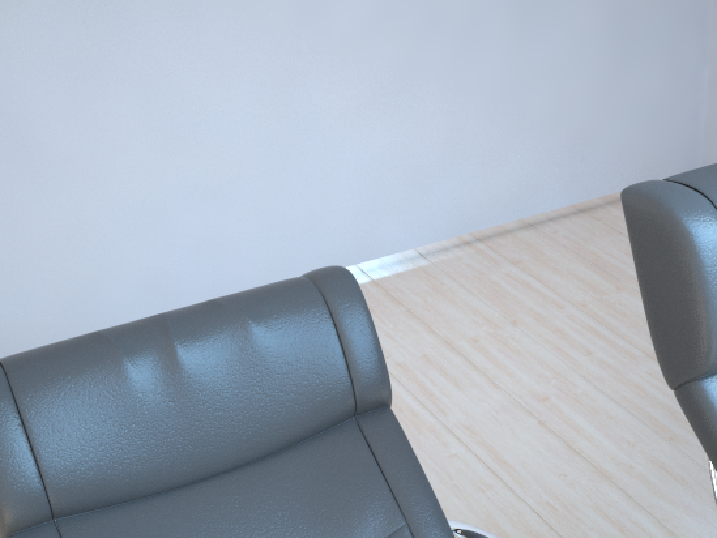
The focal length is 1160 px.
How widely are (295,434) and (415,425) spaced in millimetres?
1333

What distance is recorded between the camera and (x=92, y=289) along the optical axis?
3.90 m

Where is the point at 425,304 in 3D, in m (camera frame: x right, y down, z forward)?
(0.24, 0.13, 4.09)

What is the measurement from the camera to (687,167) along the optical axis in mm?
4890

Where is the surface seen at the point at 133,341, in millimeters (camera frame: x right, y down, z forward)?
(-389, 127, 2064)

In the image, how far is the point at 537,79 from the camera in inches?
172

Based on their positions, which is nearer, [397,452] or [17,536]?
[17,536]

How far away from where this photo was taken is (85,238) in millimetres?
3821

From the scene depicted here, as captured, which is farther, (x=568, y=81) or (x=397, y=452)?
(x=568, y=81)

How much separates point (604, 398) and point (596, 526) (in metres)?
0.61

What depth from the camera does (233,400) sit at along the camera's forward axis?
2.09 meters

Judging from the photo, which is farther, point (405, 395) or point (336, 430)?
point (405, 395)

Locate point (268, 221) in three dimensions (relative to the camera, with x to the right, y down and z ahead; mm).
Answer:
(-310, -165, 4090)

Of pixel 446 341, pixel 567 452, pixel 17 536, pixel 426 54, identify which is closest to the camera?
pixel 17 536

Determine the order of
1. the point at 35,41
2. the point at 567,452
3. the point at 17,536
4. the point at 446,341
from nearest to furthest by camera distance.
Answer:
the point at 17,536, the point at 567,452, the point at 35,41, the point at 446,341

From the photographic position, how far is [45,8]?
3499 millimetres

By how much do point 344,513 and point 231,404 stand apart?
280mm

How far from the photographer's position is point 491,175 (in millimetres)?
4440

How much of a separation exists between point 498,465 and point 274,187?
1.36 metres

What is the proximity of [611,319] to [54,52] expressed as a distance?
1.97 m

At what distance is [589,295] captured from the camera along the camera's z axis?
4.06 m

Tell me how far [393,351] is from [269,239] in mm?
646

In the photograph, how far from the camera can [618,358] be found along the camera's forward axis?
3668 millimetres
